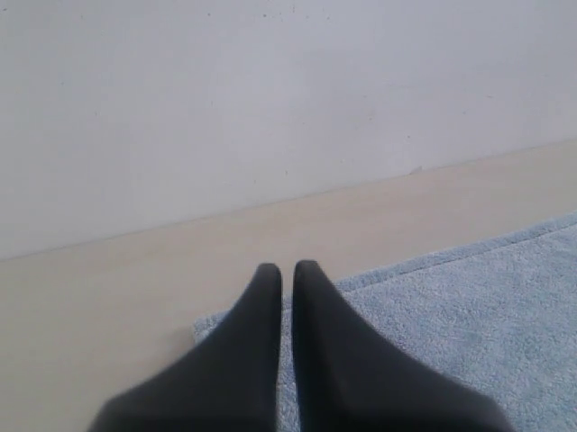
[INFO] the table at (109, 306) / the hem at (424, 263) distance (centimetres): 36
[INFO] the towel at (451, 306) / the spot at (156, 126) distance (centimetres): 44
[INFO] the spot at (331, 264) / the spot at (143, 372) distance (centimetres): 23
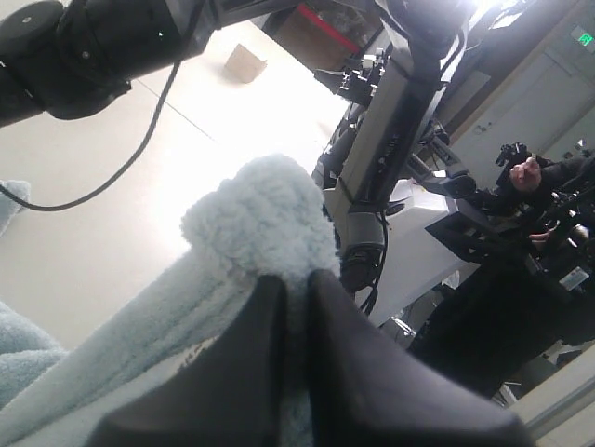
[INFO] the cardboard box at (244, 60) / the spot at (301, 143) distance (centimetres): 31
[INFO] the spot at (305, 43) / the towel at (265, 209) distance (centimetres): 369
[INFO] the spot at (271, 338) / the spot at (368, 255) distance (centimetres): 40
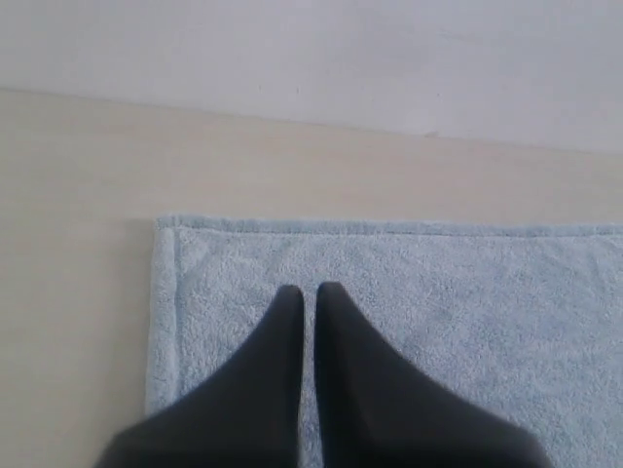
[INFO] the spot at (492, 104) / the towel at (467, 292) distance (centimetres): 39
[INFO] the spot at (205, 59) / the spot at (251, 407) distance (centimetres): 61
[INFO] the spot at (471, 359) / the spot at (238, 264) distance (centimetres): 20
